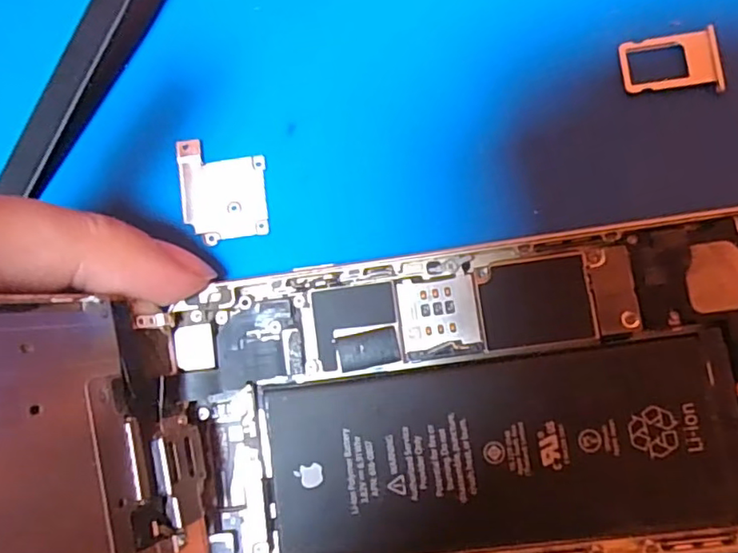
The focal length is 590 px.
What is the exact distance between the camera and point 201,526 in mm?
120

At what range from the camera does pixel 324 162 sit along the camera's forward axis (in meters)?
0.137

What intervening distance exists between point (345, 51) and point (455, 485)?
0.327 ft

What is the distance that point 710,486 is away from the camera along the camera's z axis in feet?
0.381

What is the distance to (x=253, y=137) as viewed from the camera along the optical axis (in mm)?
137

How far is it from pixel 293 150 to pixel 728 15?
101mm

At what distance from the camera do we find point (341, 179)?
0.448 ft

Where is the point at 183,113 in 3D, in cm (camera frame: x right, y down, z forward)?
(-4.4, -3.9, 14.0)

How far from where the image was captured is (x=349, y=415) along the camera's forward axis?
0.124m

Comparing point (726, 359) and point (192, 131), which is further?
point (192, 131)

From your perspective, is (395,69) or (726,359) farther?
(395,69)

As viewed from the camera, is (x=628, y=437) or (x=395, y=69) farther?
(x=395, y=69)

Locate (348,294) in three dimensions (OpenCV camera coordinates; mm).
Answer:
(-4, 4, 127)

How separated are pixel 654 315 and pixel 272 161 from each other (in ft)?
0.292

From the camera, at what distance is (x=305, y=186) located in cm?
13.6

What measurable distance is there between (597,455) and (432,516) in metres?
0.035

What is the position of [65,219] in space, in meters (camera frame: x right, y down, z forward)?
(-0.055, -0.010, 0.106)

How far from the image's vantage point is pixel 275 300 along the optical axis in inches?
5.03

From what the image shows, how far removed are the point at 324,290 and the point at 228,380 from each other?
2.8 centimetres

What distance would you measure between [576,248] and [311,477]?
7.3 cm

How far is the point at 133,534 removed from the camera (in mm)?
105
